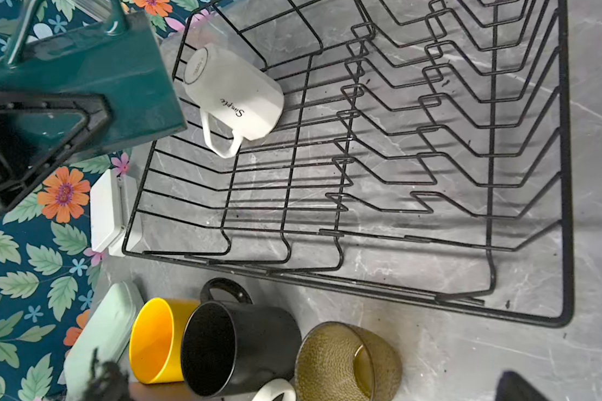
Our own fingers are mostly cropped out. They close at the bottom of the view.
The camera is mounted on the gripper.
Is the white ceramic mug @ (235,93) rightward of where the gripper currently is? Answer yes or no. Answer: No.
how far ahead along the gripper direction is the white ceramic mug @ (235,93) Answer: About 367 millimetres.
